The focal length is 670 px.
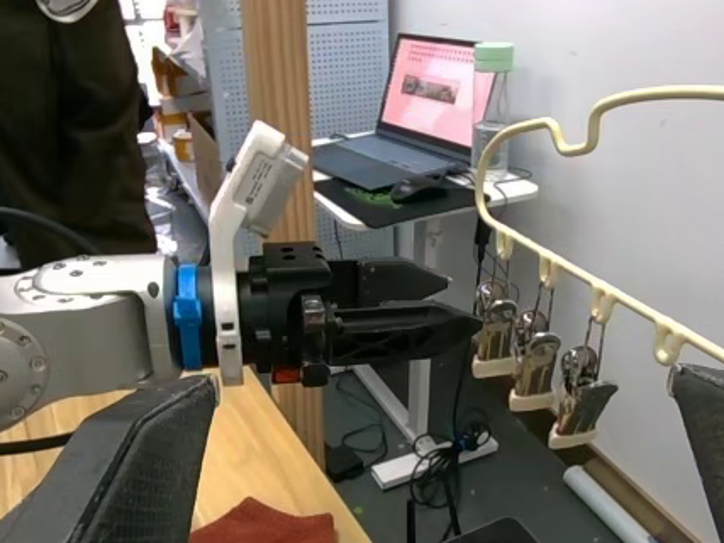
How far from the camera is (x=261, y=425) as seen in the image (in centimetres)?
57.7

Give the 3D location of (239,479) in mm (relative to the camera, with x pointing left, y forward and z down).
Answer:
(96, 512, 165)

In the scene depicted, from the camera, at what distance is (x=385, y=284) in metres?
0.330

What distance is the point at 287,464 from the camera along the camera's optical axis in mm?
529

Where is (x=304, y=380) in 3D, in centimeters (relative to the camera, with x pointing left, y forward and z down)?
(2.6, 29.3, 5.0)

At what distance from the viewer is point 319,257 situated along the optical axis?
1.028ft

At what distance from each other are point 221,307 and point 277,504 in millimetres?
263

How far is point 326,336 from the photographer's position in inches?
11.17

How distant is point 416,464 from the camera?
4.664ft

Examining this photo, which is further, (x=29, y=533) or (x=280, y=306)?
(x=280, y=306)

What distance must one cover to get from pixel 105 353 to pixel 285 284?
78 mm

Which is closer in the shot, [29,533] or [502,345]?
[29,533]

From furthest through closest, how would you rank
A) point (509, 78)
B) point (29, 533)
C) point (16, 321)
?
point (509, 78)
point (16, 321)
point (29, 533)

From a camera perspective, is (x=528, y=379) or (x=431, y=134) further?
(x=431, y=134)

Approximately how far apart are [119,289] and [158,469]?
20.2cm

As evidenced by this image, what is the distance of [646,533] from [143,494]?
140.5cm

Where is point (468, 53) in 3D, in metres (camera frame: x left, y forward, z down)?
(-0.199, 1.240, -0.399)

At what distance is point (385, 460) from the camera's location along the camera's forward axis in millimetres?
1467

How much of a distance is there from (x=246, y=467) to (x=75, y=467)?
48.0 cm

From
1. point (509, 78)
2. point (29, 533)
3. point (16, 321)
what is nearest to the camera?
point (29, 533)

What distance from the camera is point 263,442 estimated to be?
55.6cm

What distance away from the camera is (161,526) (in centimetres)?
7.9

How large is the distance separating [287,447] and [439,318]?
11.51 inches
